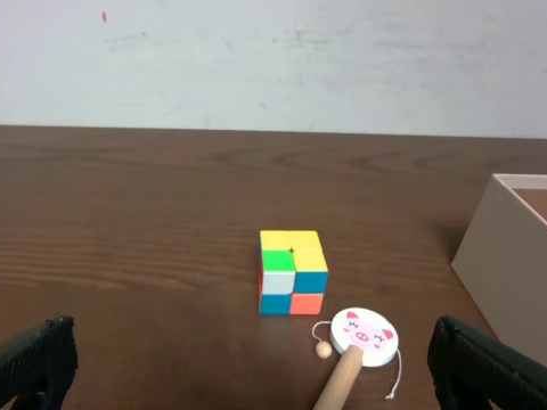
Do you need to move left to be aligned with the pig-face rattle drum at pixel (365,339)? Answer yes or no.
No.
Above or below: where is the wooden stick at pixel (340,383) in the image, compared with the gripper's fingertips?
Below.
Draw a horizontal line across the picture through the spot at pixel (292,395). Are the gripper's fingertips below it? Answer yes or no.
No.
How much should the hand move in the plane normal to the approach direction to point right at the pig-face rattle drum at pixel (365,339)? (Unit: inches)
Right by 3.4 inches; down by 5.5 inches.
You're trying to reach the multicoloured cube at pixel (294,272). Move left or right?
Right.
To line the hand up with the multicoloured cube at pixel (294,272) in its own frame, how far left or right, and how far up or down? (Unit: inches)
Right by 1.4 inches; down by 3.8 inches.
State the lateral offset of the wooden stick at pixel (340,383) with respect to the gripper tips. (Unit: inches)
Right by 2.4 inches.
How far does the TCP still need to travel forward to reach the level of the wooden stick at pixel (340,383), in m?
0.097 metres.
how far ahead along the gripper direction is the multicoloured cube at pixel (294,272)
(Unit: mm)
157 millimetres.
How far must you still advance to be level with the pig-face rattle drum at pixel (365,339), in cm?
13.2 centimetres.
